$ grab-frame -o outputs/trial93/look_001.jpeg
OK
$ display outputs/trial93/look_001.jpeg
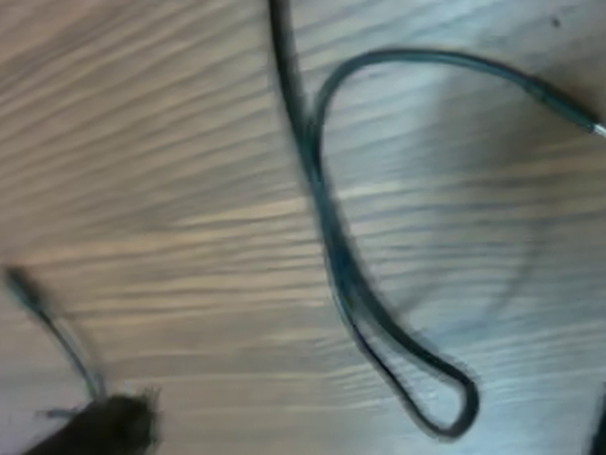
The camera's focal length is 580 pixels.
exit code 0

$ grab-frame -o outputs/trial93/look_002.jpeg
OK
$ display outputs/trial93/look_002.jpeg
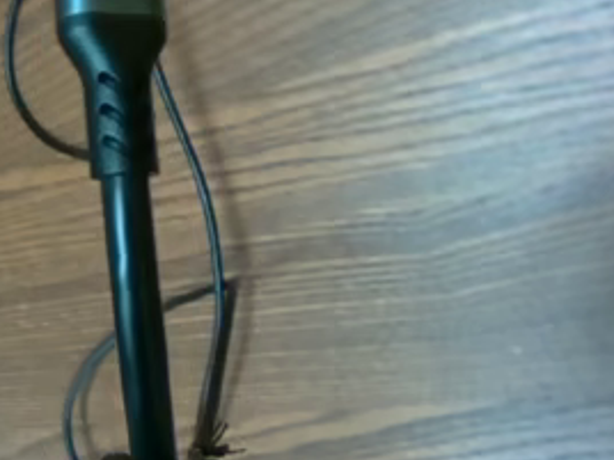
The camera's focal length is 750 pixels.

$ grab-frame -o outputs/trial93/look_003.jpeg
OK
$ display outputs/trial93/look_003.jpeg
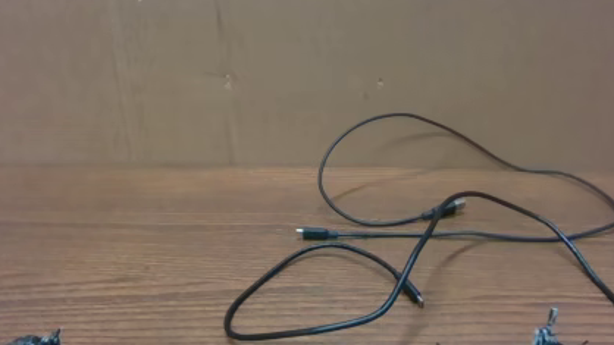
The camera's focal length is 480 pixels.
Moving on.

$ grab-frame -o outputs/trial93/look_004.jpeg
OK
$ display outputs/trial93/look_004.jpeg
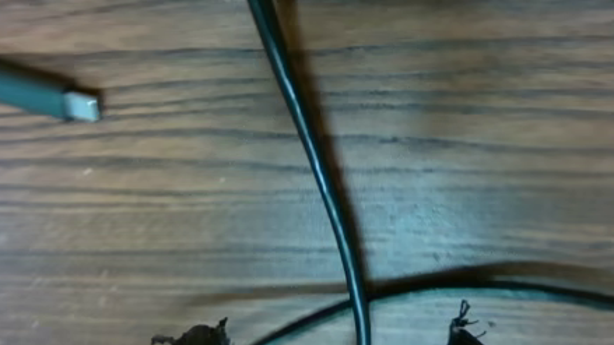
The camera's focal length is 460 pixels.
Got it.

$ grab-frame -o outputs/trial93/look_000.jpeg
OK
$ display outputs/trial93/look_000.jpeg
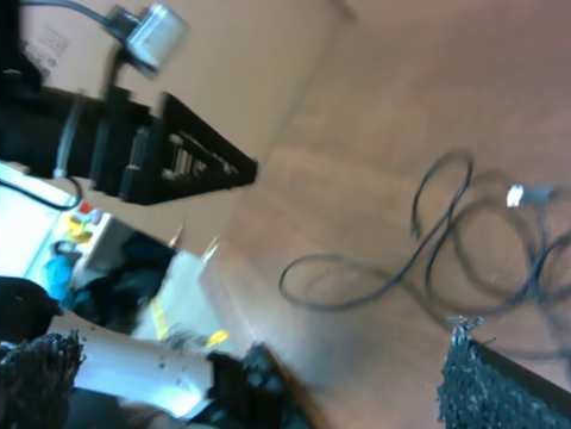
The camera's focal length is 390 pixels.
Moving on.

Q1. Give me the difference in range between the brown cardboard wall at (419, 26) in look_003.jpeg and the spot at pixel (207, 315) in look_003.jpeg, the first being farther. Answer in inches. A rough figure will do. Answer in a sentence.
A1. Relative to the camera, the brown cardboard wall at (419, 26) in look_003.jpeg is deeper than the spot at pixel (207, 315) in look_003.jpeg by 7 in.

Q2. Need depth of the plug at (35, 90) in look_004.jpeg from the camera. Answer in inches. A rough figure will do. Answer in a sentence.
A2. The distance between the lens and the plug at (35, 90) in look_004.jpeg is 5 in.

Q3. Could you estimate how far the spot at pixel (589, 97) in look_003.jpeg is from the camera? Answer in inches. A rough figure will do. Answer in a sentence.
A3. The spot at pixel (589, 97) in look_003.jpeg appears at a camera distance of 23 in.

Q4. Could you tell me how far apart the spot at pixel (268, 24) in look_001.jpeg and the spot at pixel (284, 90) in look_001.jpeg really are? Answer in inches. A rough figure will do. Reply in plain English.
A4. Straight-line distance, the spot at pixel (268, 24) in look_001.jpeg to the spot at pixel (284, 90) in look_001.jpeg: 1 in.

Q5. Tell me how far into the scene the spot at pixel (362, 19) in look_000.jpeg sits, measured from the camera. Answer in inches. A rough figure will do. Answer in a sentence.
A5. The distance from the camera to the spot at pixel (362, 19) in look_000.jpeg is 39 in.

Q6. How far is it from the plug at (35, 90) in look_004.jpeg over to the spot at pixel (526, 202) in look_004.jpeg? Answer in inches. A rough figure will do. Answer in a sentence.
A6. The distance from the plug at (35, 90) in look_004.jpeg to the spot at pixel (526, 202) in look_004.jpeg is 5 in.

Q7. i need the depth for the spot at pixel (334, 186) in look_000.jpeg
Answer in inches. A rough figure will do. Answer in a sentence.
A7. Looking through the camera, the spot at pixel (334, 186) in look_000.jpeg is about 29 in away.

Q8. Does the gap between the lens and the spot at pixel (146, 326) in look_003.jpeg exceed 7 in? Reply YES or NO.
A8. YES

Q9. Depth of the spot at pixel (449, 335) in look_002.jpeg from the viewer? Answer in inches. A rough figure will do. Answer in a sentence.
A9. The distance from the camera to the spot at pixel (449, 335) in look_002.jpeg is 14 in.

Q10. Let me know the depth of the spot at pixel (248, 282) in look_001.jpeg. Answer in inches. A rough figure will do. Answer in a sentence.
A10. The spot at pixel (248, 282) in look_001.jpeg appears at a camera distance of 12 in.

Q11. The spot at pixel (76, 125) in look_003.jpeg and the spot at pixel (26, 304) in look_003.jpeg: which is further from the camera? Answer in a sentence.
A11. From the camera's viewpoint, the farther of the spot at pixel (76, 125) in look_003.jpeg and the spot at pixel (26, 304) in look_003.jpeg is the spot at pixel (76, 125) in look_003.jpeg.

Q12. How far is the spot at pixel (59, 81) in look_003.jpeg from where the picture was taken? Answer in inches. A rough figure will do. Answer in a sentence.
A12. The spot at pixel (59, 81) in look_003.jpeg appears at a camera distance of 25 in.

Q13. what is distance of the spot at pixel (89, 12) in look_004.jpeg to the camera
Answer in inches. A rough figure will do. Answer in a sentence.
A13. Relative to the camera, the spot at pixel (89, 12) in look_004.jpeg sits at a depth of 5 in.

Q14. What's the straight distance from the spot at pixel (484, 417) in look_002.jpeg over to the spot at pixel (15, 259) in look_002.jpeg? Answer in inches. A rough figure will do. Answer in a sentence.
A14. Between the spot at pixel (484, 417) in look_002.jpeg and the spot at pixel (15, 259) in look_002.jpeg, the distance is 11 in.

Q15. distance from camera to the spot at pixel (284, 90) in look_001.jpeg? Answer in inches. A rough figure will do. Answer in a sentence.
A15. The distance from the camera to the spot at pixel (284, 90) in look_001.jpeg comes out to 10 in.

